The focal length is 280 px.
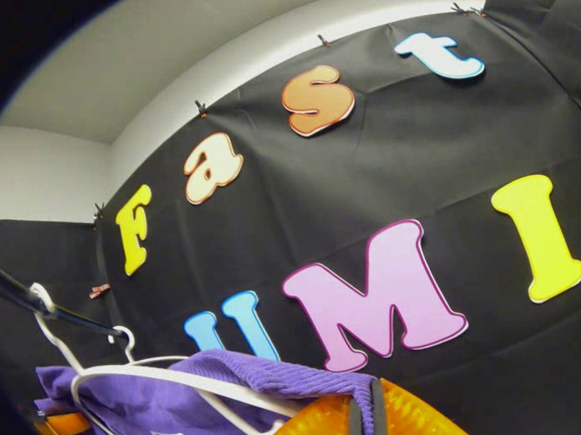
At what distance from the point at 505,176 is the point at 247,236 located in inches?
24.34

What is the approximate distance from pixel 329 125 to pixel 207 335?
28.08 inches

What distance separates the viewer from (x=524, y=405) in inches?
10.41

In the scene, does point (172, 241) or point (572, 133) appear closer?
point (572, 133)

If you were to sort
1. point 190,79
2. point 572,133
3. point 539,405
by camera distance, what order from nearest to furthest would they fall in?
point 539,405 → point 572,133 → point 190,79

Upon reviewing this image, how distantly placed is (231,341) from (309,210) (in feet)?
1.419

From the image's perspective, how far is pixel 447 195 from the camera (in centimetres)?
47.5

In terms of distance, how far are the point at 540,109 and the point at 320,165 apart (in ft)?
1.960

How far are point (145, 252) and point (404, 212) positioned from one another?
0.867 metres

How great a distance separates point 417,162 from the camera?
0.523 meters

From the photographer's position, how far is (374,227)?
0.532 metres

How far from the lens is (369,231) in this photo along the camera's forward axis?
0.534 meters

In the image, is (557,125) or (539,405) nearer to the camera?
(539,405)

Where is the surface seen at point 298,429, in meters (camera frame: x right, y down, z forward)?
(-0.005, 0.093, 0.077)

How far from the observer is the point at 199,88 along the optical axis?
119.0 cm

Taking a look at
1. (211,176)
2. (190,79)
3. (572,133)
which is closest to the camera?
(572,133)

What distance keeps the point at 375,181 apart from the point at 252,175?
32.9cm

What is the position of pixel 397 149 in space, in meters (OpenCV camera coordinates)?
(0.225, -0.177, 0.552)

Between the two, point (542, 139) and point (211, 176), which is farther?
point (211, 176)

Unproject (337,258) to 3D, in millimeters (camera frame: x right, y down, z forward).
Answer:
(98, 96, 551)

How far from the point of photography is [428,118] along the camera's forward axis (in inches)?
21.10

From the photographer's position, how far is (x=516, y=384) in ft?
0.968

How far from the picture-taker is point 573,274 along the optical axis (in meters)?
0.298
